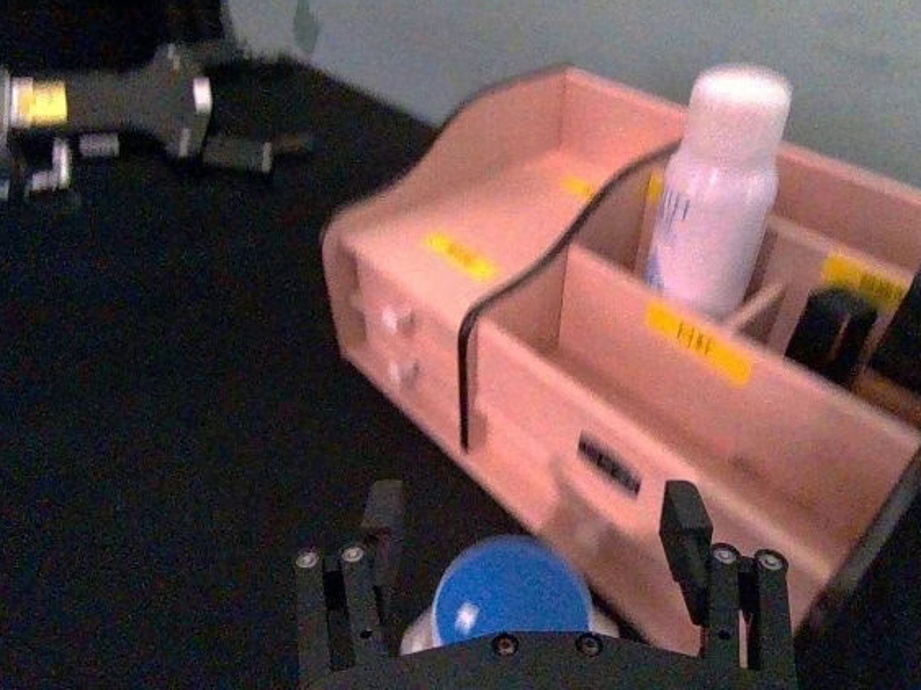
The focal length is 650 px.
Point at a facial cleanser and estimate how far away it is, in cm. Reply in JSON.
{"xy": [720, 192], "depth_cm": 24.3}
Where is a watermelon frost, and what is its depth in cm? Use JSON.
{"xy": [507, 600], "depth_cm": 21.8}
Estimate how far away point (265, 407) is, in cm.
35.8
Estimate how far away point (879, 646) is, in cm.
26.1
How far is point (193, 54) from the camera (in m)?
0.38
